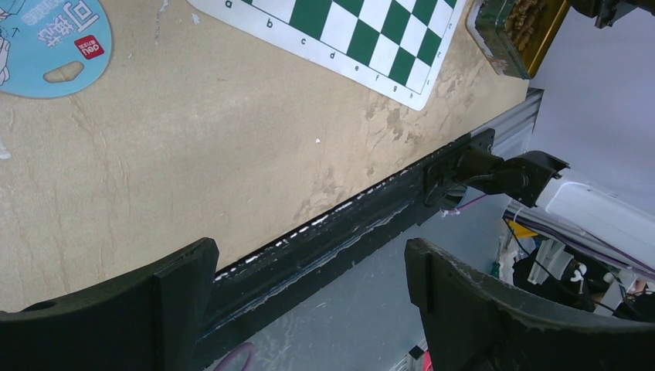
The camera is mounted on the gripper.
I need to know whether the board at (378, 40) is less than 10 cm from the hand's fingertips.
no
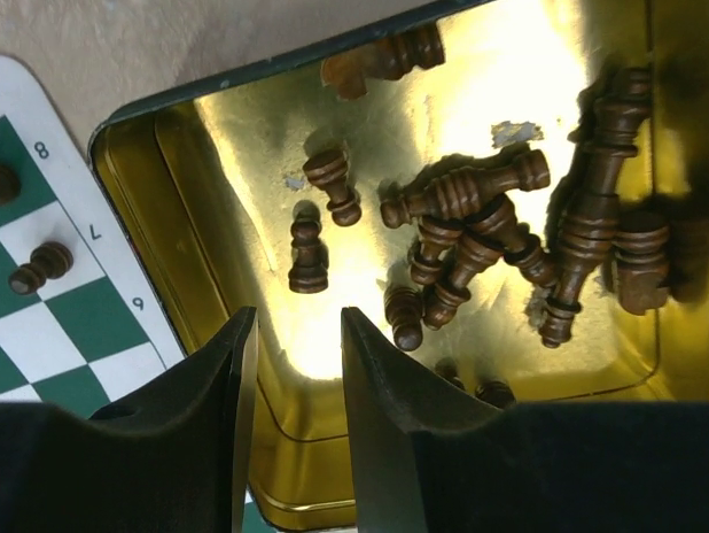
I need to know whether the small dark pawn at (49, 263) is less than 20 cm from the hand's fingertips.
yes
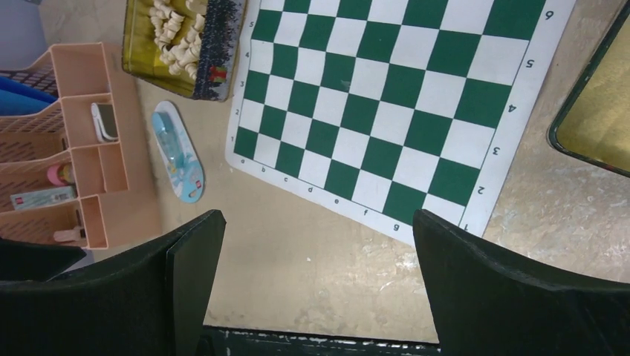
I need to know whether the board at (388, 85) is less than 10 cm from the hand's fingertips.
no
